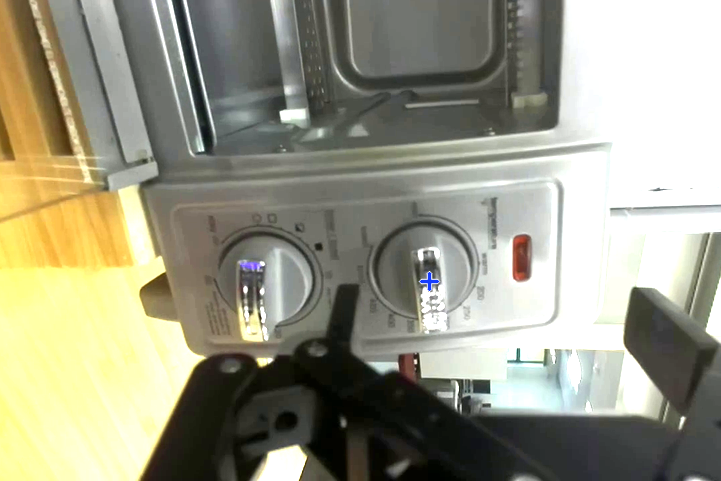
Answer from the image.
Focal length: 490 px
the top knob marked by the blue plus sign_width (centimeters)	3.8
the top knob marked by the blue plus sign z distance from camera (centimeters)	16.7
